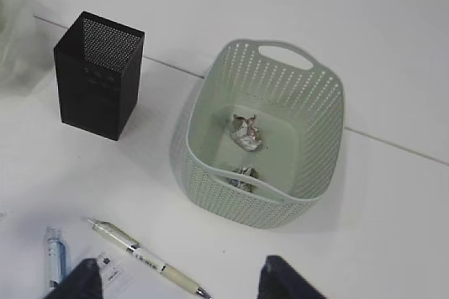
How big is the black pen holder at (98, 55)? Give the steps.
True size ≈ 12.7 cm
Opposite edges: (77, 127), (113, 21)
Size in pixels = sqrt((113 - 77)^2 + (127 - 21)^2) = 112 px
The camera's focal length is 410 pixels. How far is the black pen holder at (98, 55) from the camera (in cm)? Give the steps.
Depth = focal length * true size / size in pixels = 410 * 12.7 / 112 = 46.5 cm
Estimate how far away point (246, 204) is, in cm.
40.6
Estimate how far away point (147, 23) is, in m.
0.629
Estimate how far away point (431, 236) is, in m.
0.490
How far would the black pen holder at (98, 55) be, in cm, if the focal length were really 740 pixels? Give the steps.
Depth = focal length * true size / size in pixels = 740 * 12.7 / 112 = 83.9 cm
